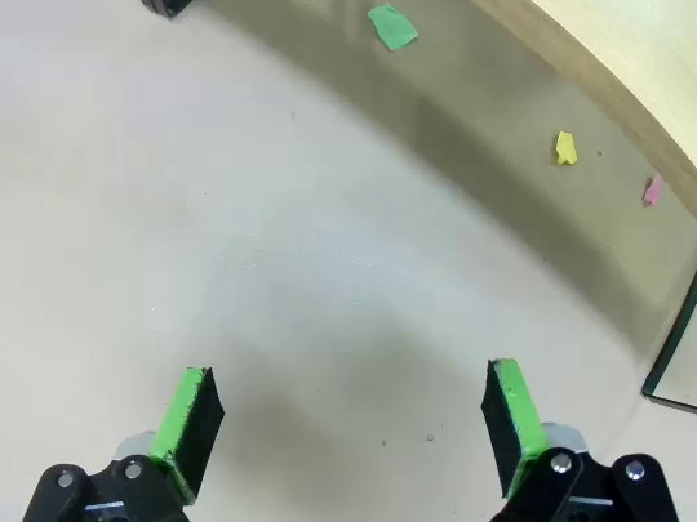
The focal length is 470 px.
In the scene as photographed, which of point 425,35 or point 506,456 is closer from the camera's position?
point 506,456

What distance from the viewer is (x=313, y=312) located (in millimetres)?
245

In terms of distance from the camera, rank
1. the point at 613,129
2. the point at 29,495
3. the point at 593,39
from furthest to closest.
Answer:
the point at 613,129, the point at 29,495, the point at 593,39

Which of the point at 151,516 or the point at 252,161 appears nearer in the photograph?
the point at 151,516

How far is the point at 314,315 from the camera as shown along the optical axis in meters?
0.24

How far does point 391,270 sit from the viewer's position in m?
0.25

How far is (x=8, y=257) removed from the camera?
8.72 inches

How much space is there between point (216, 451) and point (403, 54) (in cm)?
25.2

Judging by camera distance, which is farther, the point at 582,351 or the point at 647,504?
the point at 582,351

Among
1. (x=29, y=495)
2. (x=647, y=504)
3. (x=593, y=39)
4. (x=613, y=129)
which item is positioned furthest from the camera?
(x=613, y=129)

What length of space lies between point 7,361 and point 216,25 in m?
0.24

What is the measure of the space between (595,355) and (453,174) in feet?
0.48

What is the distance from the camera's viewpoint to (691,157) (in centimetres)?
10.1

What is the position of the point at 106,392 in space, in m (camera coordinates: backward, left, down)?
(-0.227, 0.133, 0.073)

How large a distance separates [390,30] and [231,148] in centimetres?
12.0

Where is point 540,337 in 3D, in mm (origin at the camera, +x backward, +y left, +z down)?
(-262, -115, 46)

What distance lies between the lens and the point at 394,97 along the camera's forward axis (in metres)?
0.26

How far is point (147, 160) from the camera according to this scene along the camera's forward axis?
23.6 centimetres

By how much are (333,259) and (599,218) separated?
6.85 inches

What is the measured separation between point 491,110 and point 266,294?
0.17 metres

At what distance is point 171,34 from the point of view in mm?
240

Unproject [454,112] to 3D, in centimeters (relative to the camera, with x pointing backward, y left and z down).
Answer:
(-26.1, -6.3, -8.7)

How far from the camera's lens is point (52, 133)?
0.23m
